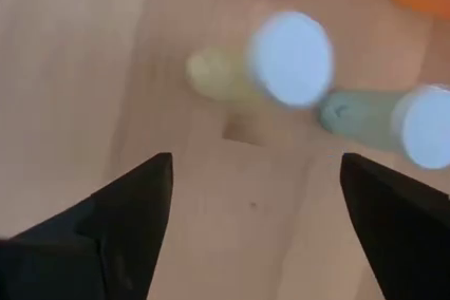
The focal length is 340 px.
1. From the wrist camera's view, on which side of the gripper, right or left, could another object sit while sharing the white cap at (x=431, y=115)'s side?
Right
2. If the white cap at (x=431, y=115) were nudged toward the picture's centre line, which way would it travel, right or left?
Left
